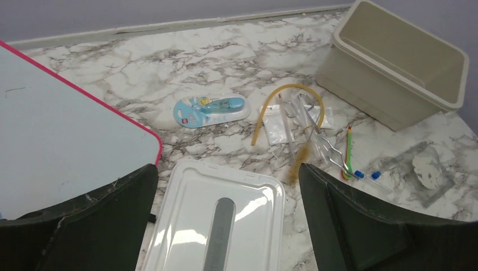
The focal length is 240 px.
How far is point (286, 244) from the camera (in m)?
0.43
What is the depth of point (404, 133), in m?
0.61
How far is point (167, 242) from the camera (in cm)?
38.8
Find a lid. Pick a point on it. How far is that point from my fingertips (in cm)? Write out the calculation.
Where the fingertips would meet: at (229, 169), depth: about 14.9 cm
Lid: at (218, 231), depth: about 40.7 cm
Ahead = object depth - fingertip depth = 40.7 - 14.9 = 25.8 cm
Right of the fingertips: about -3.1 cm
Down from the fingertips: about 13.7 cm
Straight-line distance = sqrt(ahead^2 + right^2 + down^2) = sqrt(25.8^2 + (-3.1)^2 + 13.7^2) = 29.4 cm
